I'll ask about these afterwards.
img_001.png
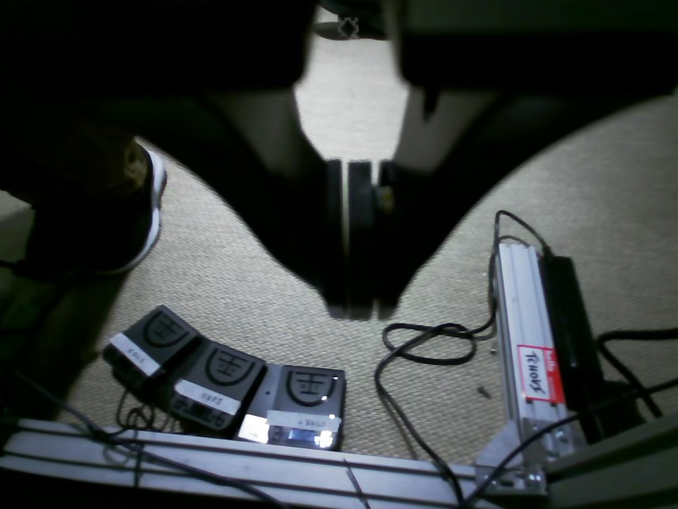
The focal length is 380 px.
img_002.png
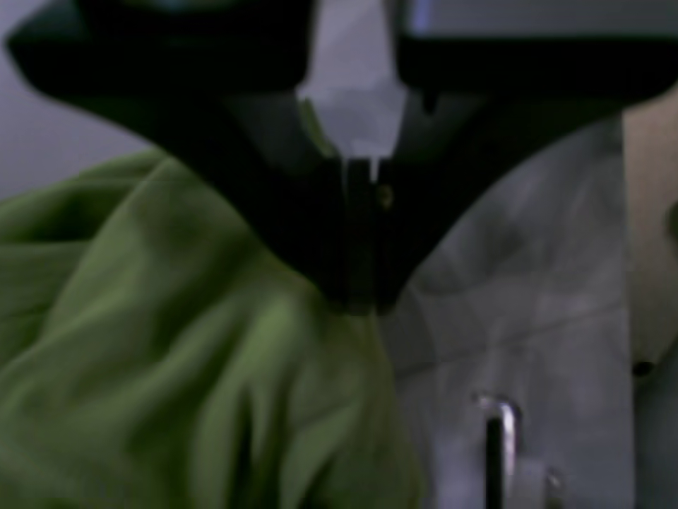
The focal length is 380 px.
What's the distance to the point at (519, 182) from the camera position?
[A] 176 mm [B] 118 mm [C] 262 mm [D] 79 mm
A
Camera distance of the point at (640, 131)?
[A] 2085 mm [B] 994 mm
B
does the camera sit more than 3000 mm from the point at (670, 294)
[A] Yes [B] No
B
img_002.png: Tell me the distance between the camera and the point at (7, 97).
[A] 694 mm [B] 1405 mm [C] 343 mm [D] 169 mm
D
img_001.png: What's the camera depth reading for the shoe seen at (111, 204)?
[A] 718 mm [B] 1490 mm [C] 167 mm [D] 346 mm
A
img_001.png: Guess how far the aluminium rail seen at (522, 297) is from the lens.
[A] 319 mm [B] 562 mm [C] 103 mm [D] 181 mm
B
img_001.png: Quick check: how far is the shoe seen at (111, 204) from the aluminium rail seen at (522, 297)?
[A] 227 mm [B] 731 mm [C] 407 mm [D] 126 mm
B
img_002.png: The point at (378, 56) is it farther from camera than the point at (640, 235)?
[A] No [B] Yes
A
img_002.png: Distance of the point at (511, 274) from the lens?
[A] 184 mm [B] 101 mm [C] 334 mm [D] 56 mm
A
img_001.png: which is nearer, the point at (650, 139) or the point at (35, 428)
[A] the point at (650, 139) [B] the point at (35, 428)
B
